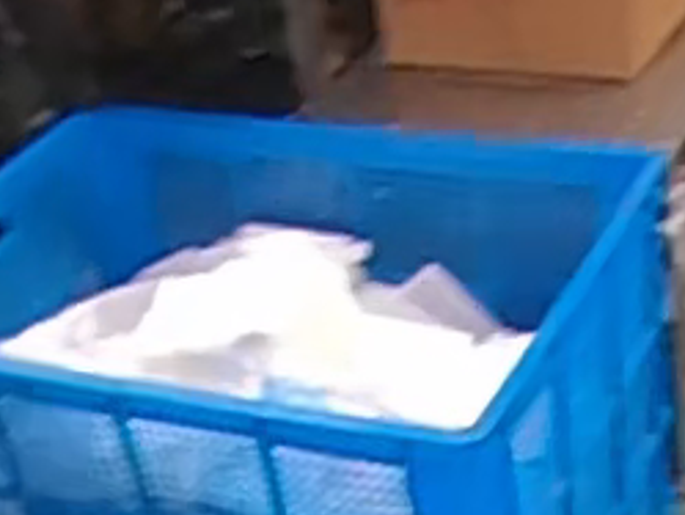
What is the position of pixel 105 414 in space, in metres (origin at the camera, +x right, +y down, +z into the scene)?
(-0.236, 0.156, 1.627)

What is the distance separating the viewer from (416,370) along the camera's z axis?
6.247ft

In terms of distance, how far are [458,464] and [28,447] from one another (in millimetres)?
498

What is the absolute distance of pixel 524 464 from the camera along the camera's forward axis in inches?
62.67

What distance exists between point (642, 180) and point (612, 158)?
1.73 inches

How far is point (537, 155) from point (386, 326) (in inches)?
10.46

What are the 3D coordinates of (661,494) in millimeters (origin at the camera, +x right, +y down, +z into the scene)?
(406, 301, 2081)

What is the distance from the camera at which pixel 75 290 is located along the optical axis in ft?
7.13

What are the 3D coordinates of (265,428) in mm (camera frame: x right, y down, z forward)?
(-73, 161, 1544)

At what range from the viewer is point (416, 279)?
81.14 inches

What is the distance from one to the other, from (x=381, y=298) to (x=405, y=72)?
1.184 ft

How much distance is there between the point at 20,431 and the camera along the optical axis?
1692mm

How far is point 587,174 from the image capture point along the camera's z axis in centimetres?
194.7

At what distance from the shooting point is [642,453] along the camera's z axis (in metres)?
2.02

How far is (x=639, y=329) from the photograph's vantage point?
75.95 inches

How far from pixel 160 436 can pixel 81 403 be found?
8.9 cm

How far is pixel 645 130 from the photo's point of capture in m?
2.26

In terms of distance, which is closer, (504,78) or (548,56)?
(504,78)

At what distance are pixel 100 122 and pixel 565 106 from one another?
2.080 feet
